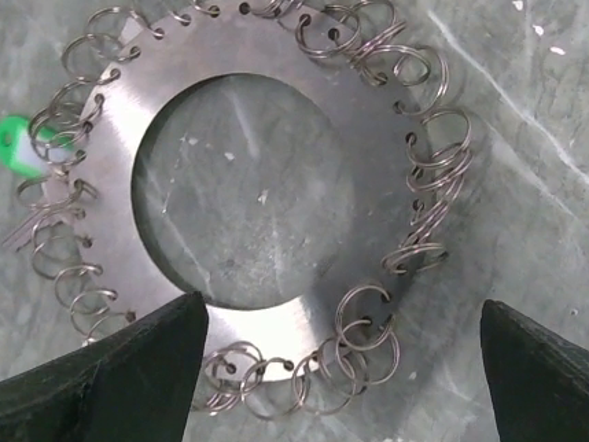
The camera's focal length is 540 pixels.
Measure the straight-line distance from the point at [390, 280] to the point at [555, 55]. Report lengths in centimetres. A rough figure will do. Approx. 9 cm
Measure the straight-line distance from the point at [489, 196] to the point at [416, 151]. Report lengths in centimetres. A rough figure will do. Approx. 3 cm
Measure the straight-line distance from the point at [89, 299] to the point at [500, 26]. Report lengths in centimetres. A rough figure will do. Approx. 19 cm
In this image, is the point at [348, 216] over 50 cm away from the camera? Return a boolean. False
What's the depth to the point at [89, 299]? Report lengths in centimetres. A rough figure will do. Approx. 23 cm
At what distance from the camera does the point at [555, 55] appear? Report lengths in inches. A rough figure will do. Approx. 7 in
